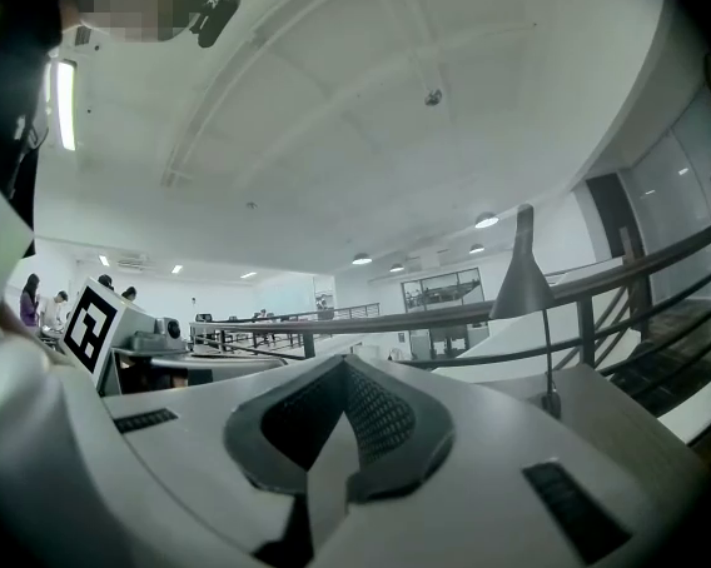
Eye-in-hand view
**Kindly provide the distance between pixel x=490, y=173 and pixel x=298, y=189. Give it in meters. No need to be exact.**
about 4.47 m

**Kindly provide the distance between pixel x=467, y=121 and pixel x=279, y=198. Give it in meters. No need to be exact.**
about 3.98 m

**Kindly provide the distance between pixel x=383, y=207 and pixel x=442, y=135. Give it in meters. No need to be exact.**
about 2.36 m

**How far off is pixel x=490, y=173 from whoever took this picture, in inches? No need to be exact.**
about 139 in

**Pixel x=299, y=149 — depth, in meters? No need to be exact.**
about 2.60 m

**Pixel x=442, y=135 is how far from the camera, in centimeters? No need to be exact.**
about 259 cm

